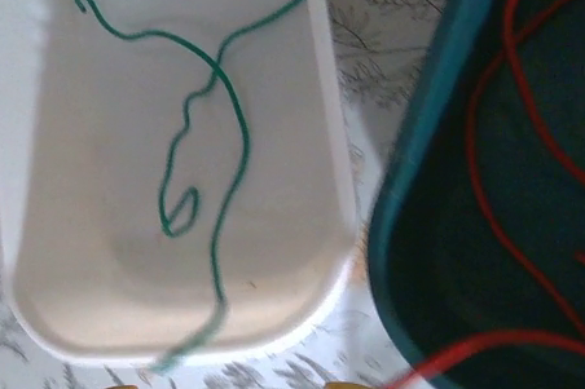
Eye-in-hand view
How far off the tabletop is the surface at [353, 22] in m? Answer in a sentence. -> The surface at [353, 22] is 0.000 m above the tabletop.
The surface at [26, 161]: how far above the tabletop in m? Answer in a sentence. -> Relative to the tabletop, the height of the surface at [26, 161] is 0.049 m.
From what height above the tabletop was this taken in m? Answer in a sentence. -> The lens's height over the tabletop is 0.226 m.
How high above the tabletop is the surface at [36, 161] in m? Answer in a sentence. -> Relative to the tabletop, the height of the surface at [36, 161] is 0.043 m.
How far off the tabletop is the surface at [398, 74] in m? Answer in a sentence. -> Measured up from the tabletop, the surface at [398, 74] is at 0.000 m.
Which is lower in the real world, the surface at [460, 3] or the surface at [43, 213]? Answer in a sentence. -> Of the surface at [460, 3] and the surface at [43, 213], the surface at [43, 213] is lower.
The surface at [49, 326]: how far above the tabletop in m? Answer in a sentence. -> Measured up from the tabletop, the surface at [49, 326] is at 0.060 m.
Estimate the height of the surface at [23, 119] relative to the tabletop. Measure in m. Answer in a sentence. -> The surface at [23, 119] is 0.048 m above the tabletop.
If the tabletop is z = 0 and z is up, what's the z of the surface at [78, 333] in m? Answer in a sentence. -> Relative to the tabletop, the height of the surface at [78, 333] is 0.054 m.
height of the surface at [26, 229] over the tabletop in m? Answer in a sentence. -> The surface at [26, 229] is 0.054 m above the tabletop.
